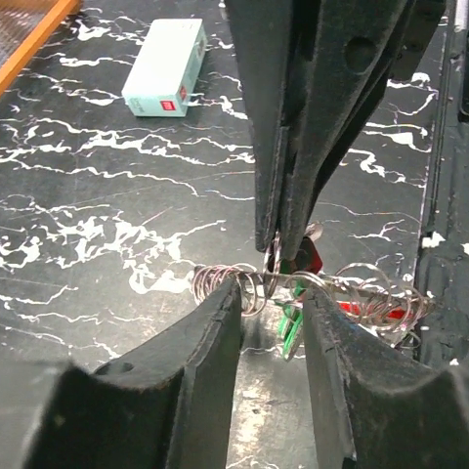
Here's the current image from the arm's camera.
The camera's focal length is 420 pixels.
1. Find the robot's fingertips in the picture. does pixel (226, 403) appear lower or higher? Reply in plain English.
In the picture, pixel (226, 403) appears lower than the robot's fingertips.
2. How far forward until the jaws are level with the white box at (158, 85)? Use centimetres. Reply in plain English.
Close to 29.0 centimetres.
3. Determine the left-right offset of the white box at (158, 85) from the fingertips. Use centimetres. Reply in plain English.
About 11.1 centimetres to the left, I think.
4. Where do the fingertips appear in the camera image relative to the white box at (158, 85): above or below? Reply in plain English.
The fingertips appear below the white box at (158, 85) in the camera image.
